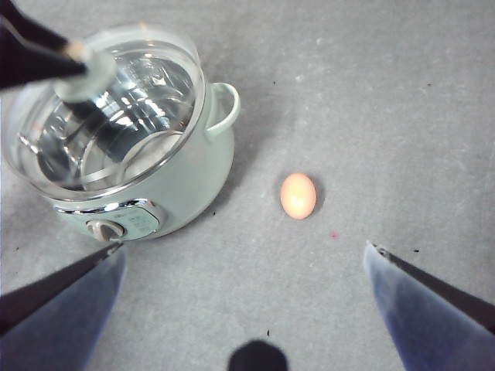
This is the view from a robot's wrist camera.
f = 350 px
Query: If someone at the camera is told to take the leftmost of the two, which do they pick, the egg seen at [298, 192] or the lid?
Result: the lid
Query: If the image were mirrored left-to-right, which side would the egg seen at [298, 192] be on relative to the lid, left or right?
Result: left
